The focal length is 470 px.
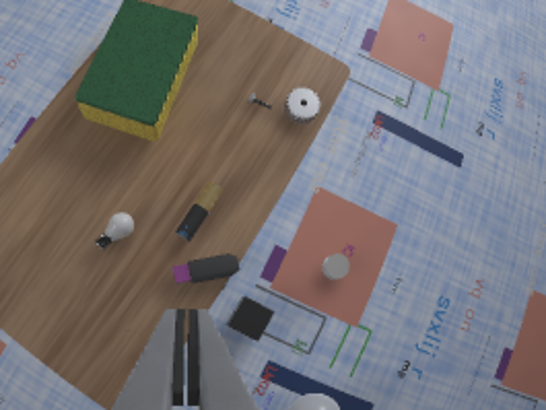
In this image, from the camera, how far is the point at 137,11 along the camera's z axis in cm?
37.0

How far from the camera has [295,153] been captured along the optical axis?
1.336ft

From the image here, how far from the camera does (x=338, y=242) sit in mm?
396

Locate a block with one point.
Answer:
(250, 318)

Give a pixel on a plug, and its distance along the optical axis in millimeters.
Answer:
[207, 268], 356 millimeters

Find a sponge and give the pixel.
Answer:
[139, 69]

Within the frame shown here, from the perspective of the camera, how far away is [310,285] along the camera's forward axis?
15.09 inches

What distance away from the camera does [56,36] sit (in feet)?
1.30

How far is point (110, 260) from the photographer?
0.36 m

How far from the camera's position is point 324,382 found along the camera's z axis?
0.37 m

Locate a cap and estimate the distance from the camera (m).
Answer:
(336, 266), 0.379 m

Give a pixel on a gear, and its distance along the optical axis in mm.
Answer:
(301,106), 404 mm

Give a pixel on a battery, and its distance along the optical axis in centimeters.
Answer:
(198, 211), 36.7 centimeters

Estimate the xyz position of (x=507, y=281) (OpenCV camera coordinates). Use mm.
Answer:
(226, 80, 414)

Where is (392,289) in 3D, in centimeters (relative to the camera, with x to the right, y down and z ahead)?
(10.3, 7.4, 39.4)

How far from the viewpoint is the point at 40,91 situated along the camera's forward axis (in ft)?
1.25
